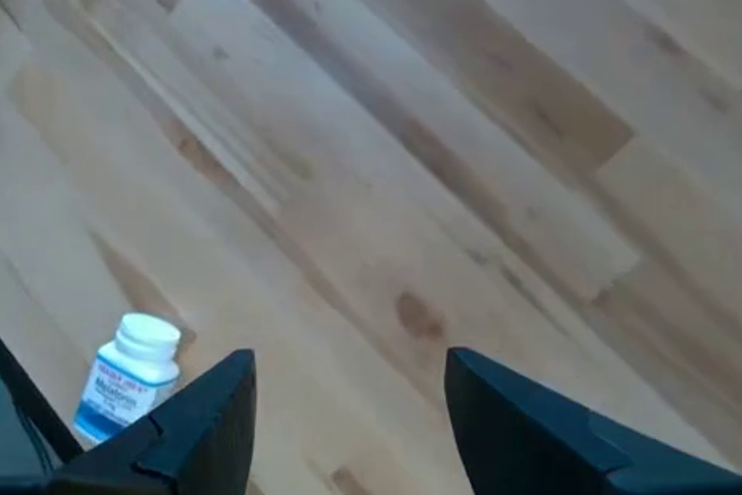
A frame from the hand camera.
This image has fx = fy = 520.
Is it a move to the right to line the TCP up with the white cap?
no
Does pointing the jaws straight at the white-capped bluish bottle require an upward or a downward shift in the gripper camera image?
I'd say down.
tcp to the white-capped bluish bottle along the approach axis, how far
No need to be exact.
Something like 0.19 meters.
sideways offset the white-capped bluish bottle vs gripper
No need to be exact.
Maybe 0.12 meters left.
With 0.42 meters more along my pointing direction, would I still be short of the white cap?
no
